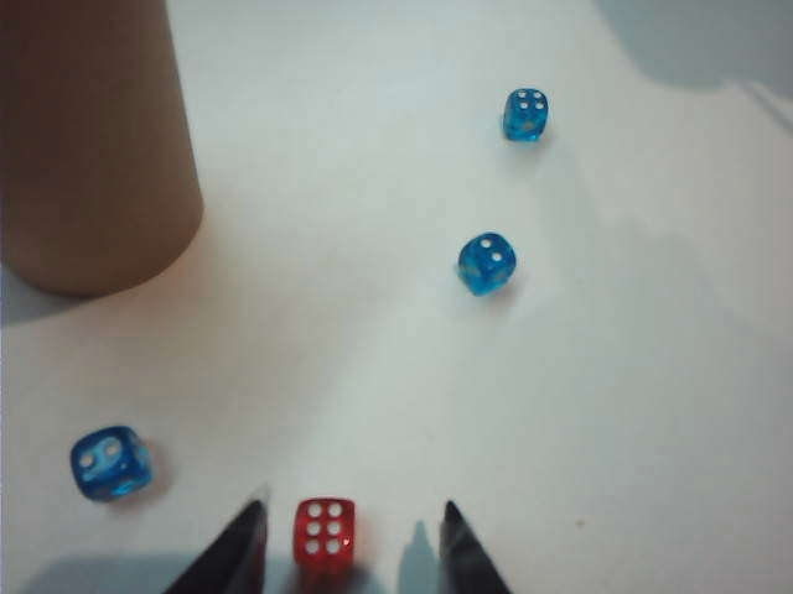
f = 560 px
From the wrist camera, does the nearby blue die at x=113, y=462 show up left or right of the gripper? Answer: Left
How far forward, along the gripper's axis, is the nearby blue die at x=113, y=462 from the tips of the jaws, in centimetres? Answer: 1.8 centimetres
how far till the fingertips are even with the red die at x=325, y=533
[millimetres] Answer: 8 millimetres
